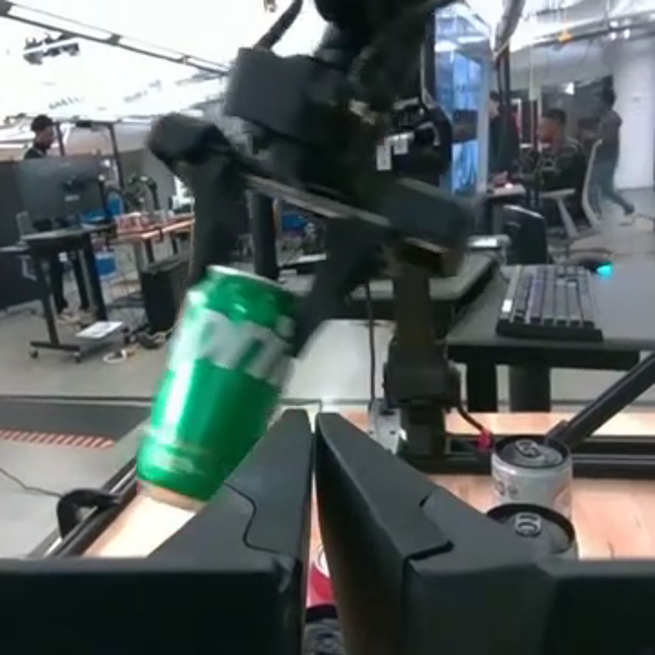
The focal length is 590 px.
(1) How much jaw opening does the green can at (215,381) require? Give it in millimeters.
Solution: 60mm or so.
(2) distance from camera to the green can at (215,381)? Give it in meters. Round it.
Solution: The green can at (215,381) sits about 0.29m away.
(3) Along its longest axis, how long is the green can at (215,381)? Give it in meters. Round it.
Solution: It's 0.11m long.
